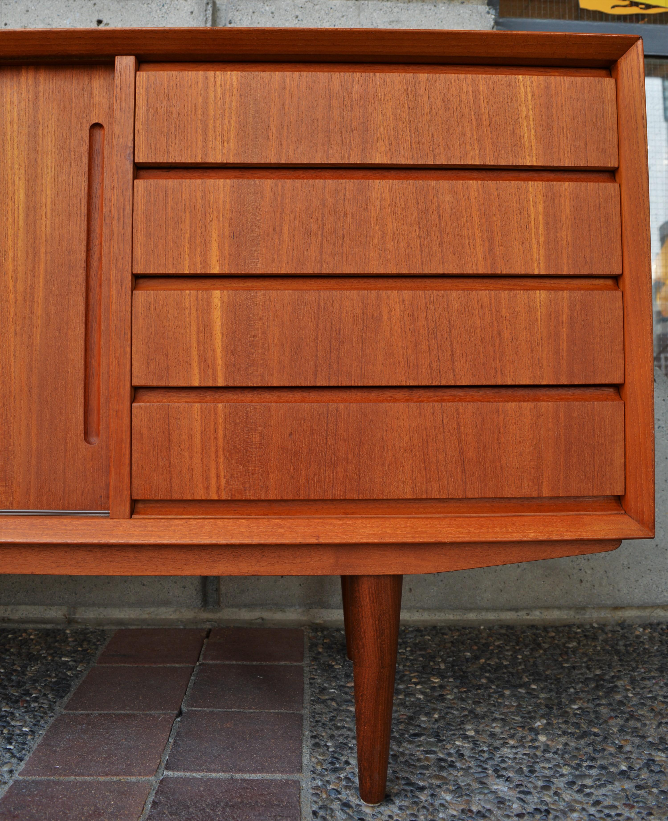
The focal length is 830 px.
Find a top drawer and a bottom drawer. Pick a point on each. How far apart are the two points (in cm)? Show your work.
Top drawer: at (374, 116), depth ~ 84.1 cm
Bottom drawer: at (375, 443), depth ~ 83.5 cm
Offset in the image plane ~ 33.3 cm
Depth offset = 84.1 - 83.5 = 0.6 cm
Distance = sqrt(offset in the image plane**2 + depth offset**2) = sqrt(33.3**2 + 0.6**2) = 33.3 cm
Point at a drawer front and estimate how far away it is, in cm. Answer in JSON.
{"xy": [375, 332], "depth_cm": 83.9}
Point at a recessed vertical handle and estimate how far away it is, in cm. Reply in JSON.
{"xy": [94, 285], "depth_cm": 85.8}
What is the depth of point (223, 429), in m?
0.835
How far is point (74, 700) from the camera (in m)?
1.083
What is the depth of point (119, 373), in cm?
83.4
